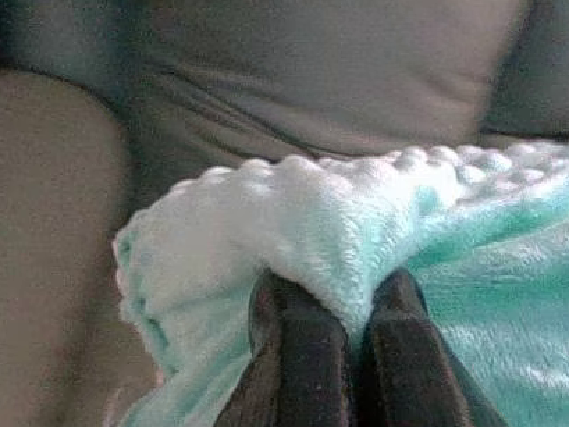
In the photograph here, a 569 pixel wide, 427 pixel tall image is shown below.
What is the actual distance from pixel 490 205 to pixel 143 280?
9.9 centimetres

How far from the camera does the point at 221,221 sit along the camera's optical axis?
0.129m

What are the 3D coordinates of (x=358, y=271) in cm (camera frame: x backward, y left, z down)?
(-8.2, -1.1, 0.9)

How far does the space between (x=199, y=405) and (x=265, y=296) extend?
0.152 feet

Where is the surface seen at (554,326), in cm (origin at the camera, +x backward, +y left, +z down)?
(-10.3, -5.1, 2.1)

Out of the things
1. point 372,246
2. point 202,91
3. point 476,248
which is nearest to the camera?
point 372,246

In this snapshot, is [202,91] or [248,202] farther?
[202,91]

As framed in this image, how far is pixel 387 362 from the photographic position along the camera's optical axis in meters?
0.068

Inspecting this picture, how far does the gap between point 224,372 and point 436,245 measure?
0.164ft

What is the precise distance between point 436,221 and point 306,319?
1.68 inches

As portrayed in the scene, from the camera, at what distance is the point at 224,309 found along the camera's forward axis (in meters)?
0.127

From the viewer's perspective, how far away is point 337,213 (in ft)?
0.296

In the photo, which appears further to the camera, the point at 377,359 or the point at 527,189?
the point at 527,189

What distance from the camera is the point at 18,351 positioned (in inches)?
16.67

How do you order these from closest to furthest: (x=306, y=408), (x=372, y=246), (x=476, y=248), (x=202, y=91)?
1. (x=306, y=408)
2. (x=372, y=246)
3. (x=476, y=248)
4. (x=202, y=91)

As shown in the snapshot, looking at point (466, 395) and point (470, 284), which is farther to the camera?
point (470, 284)

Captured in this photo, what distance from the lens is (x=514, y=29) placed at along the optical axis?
852mm

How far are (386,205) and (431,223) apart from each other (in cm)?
1.3

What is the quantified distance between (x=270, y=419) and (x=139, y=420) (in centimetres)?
8.2

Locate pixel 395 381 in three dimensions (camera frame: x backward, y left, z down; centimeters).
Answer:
(-6.5, -1.3, 2.0)

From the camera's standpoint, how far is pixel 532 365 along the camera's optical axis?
96mm

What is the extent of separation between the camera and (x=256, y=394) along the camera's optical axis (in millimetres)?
65

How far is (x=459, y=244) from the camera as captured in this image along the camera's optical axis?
0.108m
